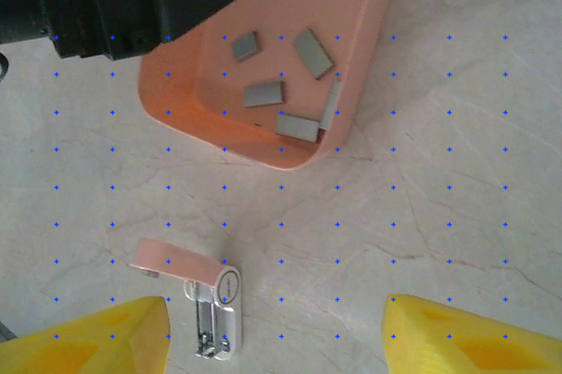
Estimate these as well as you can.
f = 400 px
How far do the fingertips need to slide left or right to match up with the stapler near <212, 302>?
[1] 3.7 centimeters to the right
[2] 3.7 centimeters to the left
[2]
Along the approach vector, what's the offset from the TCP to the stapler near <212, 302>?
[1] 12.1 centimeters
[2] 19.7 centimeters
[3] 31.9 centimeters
[1]
